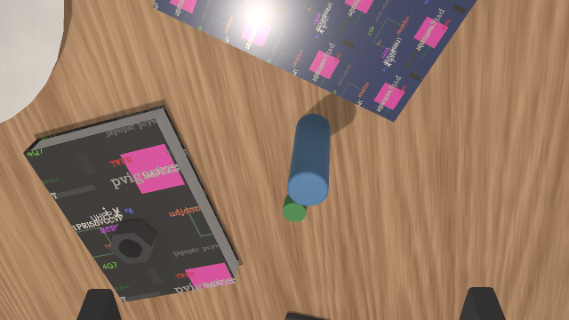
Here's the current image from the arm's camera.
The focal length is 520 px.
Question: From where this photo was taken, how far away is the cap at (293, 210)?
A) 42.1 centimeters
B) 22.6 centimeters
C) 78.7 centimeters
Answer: A

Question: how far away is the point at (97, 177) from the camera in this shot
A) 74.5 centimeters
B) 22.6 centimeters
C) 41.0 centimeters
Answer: C

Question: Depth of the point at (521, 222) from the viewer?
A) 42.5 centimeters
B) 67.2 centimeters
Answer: A

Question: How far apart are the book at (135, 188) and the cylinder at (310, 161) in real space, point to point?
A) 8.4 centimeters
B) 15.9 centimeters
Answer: B

